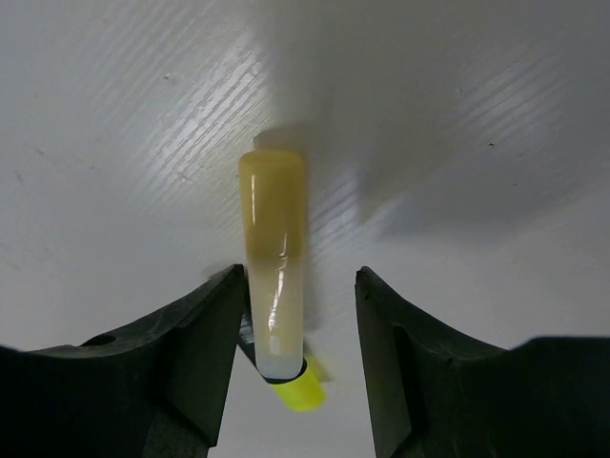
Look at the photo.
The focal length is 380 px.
Q1. What's the distance from my viewpoint to point (568, 313) (cm)?
A1. 18.0

Q2. Tell me whether point (327, 302) is closer to the camera than point (286, 37).
A2. No.

Q3. How much distance separates the camera from point (231, 23) (cm)?
A3. 11.8

Q4. Depth of point (551, 196) from the viewer (cm)?
A4. 14.3

Q5. Report the depth value at point (498, 156). Measure in cm.
A5. 13.6

